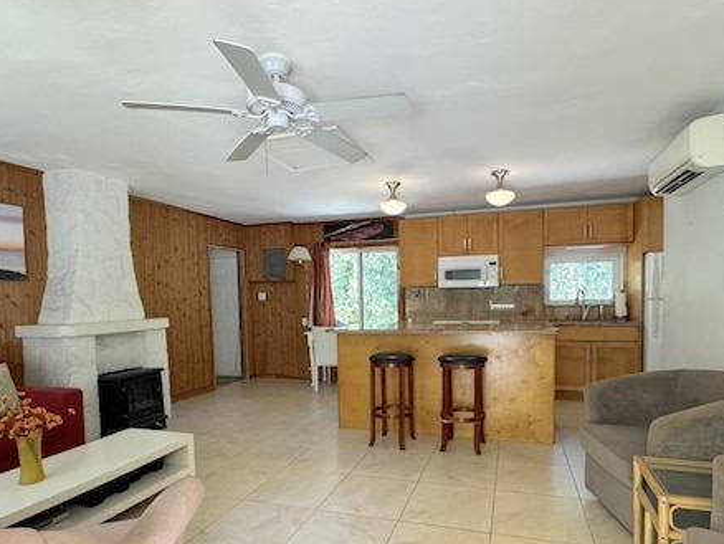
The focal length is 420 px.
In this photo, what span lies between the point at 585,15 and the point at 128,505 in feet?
10.8

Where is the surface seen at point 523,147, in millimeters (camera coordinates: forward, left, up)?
(3372, -1292, 954)

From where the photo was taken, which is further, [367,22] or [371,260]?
[371,260]

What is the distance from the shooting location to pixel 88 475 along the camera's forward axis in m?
2.08

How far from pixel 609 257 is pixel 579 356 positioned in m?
1.36

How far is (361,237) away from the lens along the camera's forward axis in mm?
6306

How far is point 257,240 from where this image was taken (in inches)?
267

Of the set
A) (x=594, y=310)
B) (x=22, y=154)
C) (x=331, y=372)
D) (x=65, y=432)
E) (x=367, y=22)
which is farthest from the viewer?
(x=331, y=372)

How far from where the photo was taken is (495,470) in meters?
2.84

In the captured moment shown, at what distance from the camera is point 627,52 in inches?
81.3

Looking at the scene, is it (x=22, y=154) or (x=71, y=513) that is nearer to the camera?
(x=71, y=513)

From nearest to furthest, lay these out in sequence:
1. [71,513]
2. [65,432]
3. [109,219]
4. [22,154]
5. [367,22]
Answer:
[367,22] → [71,513] → [65,432] → [22,154] → [109,219]

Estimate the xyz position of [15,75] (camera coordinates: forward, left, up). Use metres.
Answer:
(2.40, 1.74, 0.97)

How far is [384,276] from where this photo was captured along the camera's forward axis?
635cm

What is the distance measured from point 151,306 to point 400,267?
3.12 metres

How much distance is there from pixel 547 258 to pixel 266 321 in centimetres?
431

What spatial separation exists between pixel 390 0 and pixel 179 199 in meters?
4.06

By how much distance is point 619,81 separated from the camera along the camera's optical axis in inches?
92.4

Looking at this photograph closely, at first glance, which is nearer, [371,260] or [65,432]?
[65,432]

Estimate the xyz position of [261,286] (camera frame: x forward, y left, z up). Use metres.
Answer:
(6.85, 1.57, -0.30)

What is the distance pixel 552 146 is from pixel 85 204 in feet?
13.4

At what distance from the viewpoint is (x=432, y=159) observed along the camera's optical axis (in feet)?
12.0

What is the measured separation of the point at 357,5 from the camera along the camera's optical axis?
1.78 m
